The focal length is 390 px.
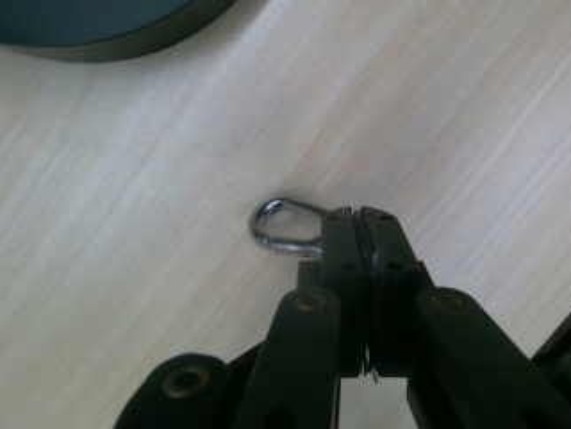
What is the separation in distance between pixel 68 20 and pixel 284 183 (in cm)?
8.3

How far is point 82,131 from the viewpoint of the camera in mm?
144

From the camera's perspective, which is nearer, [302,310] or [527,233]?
[302,310]

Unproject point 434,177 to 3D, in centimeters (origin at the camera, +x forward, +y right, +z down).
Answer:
(15.5, 6.1, -1.5)

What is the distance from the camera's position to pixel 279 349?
2.38 inches

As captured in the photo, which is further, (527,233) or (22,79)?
(527,233)

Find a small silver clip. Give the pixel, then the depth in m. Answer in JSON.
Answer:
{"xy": [282, 226], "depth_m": 0.156}

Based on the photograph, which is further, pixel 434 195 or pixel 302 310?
pixel 434 195

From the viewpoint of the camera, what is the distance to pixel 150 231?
153mm

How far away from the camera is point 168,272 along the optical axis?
0.517ft

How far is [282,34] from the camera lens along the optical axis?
140 millimetres

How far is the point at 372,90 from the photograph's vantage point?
5.75 inches

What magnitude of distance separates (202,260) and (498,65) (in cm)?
14.1

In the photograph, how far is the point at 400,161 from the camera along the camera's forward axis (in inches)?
6.01

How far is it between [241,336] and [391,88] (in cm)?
11.8

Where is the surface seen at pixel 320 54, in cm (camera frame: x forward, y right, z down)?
(14.2, 1.3, -5.9)

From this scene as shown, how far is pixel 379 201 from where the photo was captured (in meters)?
0.156

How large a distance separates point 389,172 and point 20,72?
136 millimetres
